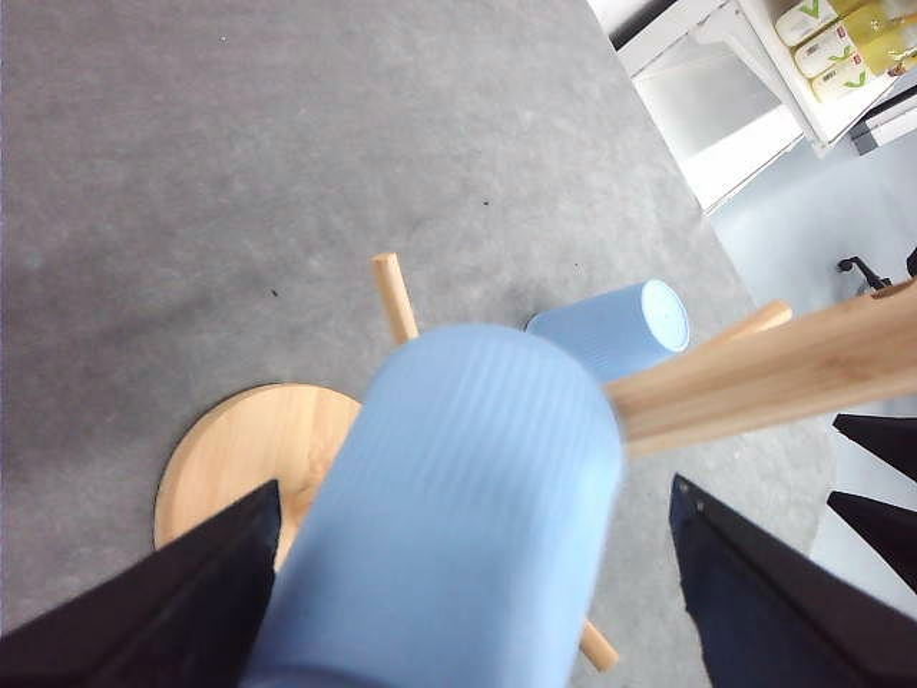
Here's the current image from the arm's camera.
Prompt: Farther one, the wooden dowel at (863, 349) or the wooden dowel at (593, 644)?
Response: Looks like the wooden dowel at (593, 644).

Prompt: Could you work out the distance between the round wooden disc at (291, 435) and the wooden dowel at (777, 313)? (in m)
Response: Just about 0.262 m.

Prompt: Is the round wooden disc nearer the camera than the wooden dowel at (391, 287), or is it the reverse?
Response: The wooden dowel.

